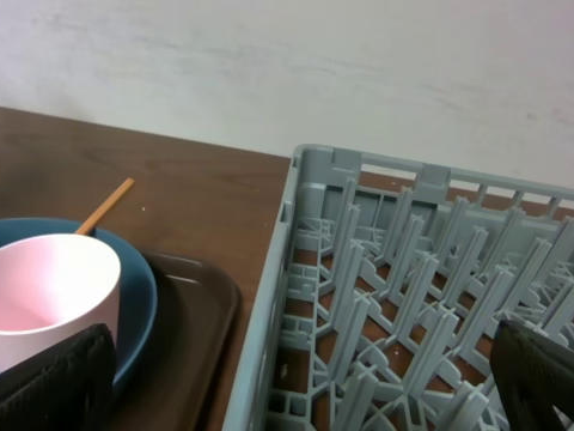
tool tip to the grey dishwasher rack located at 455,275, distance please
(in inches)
11.1 in
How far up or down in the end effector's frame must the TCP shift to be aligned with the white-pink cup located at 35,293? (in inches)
2.8 in down
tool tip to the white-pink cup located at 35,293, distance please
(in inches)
8.4 in
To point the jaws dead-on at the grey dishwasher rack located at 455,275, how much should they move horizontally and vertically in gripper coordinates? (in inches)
5.5 in right / 4.7 in down
